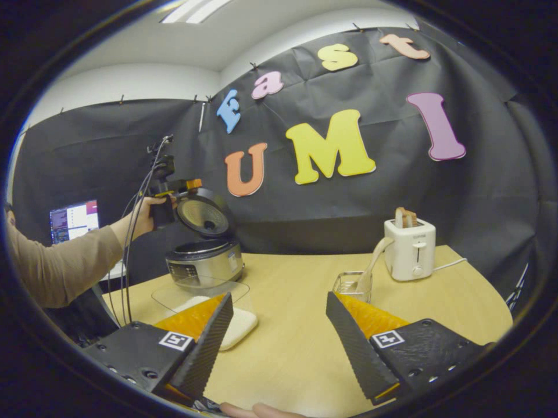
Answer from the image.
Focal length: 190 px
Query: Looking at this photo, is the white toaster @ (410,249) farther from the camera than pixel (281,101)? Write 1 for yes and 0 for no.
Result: 0
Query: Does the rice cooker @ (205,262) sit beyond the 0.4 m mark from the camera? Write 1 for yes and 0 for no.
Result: 1
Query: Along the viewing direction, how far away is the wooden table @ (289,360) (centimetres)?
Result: 22.2
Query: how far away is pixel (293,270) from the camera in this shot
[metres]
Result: 0.681
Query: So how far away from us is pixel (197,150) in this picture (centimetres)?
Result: 122.3
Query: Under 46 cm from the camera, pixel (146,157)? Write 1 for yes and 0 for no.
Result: 0
